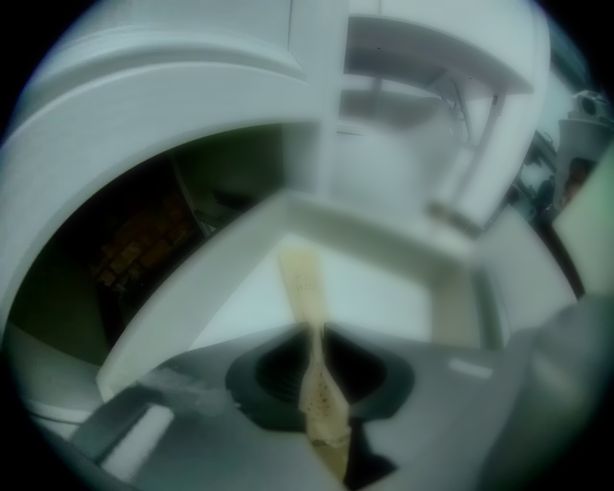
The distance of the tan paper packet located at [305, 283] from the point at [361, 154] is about 16.4 inches.
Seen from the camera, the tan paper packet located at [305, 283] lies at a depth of 5.5 inches.
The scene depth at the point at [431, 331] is 4.5 inches.
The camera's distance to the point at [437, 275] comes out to 5.2 inches.
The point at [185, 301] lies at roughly 3.3 inches from the camera.
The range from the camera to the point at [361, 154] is 14.6 inches.
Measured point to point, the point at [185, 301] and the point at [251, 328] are 2.4 inches apart.
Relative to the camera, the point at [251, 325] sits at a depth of 4.6 inches.
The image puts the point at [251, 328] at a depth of 4.6 inches.
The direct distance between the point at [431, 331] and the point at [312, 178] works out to 8.6 inches.
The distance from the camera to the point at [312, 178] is 6.4 inches.
